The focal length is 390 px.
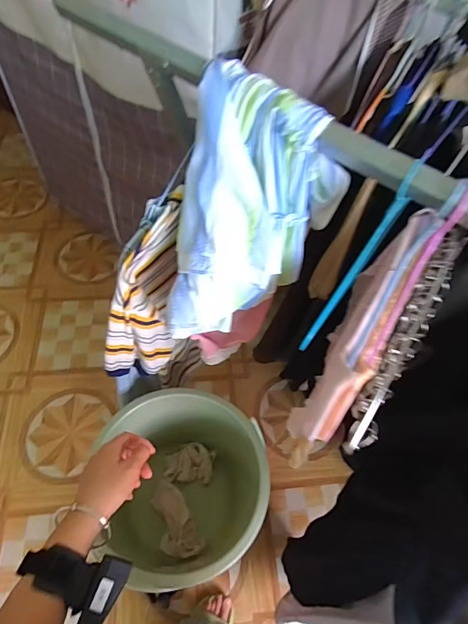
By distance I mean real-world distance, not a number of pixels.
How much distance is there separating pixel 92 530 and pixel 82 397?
1.181 meters

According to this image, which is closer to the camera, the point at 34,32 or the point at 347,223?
the point at 347,223

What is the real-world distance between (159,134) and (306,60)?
50.2 cm

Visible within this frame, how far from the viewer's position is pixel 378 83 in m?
0.764

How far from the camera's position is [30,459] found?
1330mm

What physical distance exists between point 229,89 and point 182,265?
21.2 cm

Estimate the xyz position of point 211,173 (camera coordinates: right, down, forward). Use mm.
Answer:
(-27, -163, 459)

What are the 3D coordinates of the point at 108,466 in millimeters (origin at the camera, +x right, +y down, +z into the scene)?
(-143, 177, 444)

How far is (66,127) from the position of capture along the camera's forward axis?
142.6cm

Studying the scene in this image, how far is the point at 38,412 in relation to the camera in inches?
56.45

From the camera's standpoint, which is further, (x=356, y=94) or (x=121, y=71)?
(x=121, y=71)

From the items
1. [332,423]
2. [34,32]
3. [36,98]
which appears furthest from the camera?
[36,98]

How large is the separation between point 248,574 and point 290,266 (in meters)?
1.078

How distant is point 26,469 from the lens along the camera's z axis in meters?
1.324

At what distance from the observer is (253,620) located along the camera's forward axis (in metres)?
1.129

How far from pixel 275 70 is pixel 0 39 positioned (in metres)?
1.119

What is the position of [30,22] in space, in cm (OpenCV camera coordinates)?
(-62.2, -88.5, 118.8)

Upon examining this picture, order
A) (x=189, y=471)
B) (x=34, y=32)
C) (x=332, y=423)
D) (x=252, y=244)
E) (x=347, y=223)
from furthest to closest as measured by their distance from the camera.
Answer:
(x=34, y=32) → (x=189, y=471) → (x=347, y=223) → (x=252, y=244) → (x=332, y=423)

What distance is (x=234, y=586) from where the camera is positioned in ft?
3.883

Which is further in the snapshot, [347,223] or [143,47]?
[347,223]

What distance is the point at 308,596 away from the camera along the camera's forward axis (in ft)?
2.972

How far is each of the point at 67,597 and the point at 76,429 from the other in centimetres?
115.2

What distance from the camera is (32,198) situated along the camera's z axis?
200.2 centimetres
